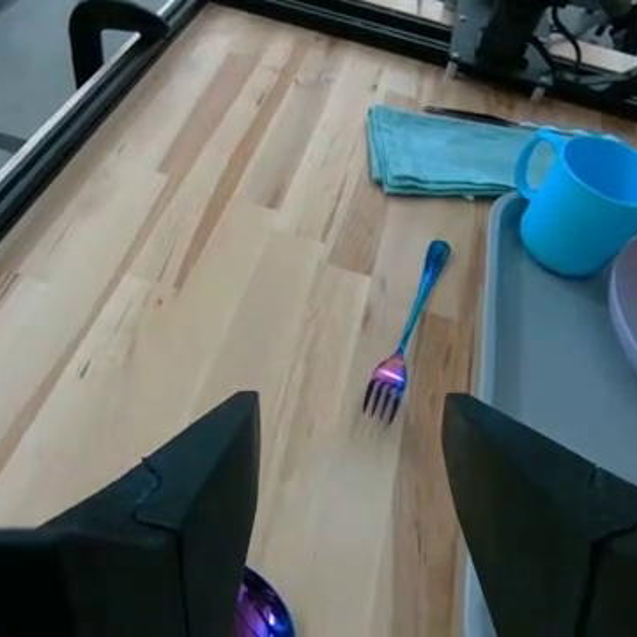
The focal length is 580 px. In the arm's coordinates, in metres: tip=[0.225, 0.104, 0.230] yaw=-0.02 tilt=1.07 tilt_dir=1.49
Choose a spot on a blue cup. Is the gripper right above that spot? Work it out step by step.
Blue cup: pixel (588, 200)
Spot straight below the gripper: below the picture
Offset right in the picture ≈ 0.217 m
Offset up in the picture ≈ 0.295 m
Picture right, in the arm's axes = (cos(yaw), sin(yaw)) = (cos(-0.02), sin(-0.02)) = (1.000, -0.020)
Picture up, in the arm's axes = (-sin(yaw), cos(yaw)) = (0.020, 1.000)
Move = offset right · picture right + offset up · picture up = 0.217 · (1.000, -0.020) + 0.295 · (0.020, 1.000) = (0.223, 0.291) m
Target = tip + move = (0.225, 0.104) + (0.223, 0.291) = (0.448, 0.395) m
Distance to move = √(0.223² + 0.291²) = 0.367 m
Lined up (within 0.02 m)? 0.367 ≥ 0.02, so no
